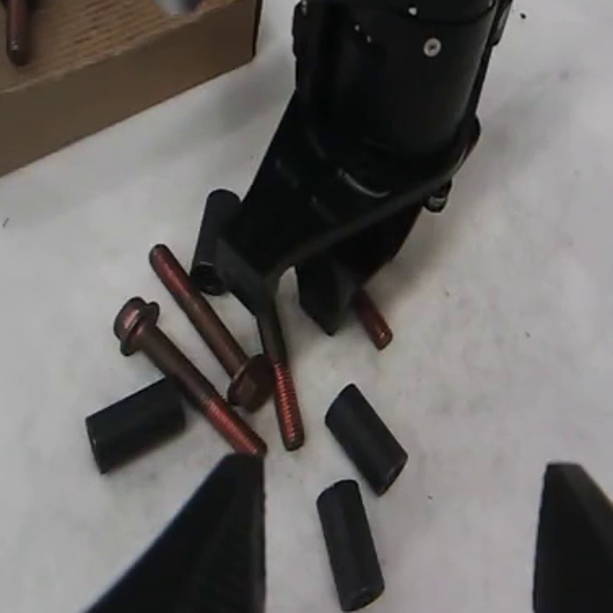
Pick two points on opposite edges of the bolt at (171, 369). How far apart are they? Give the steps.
Physical size ≈ 5.9 cm
Endpoints: (123, 307), (224, 438)
Apparent size = sqrt((224 - 123)^2 + (438 - 307)^2) = 165 px
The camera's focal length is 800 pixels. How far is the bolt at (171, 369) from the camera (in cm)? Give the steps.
Depth = focal length * physical size / apparent size = 800 * 5.9 / 165 = 28.6 cm
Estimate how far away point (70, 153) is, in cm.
33.2
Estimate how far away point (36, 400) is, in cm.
28.2
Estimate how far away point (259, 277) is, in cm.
25.7
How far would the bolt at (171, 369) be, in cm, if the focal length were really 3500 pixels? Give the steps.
Depth = focal length * physical size / apparent size = 3500 * 5.9 / 165 = 125.2 cm
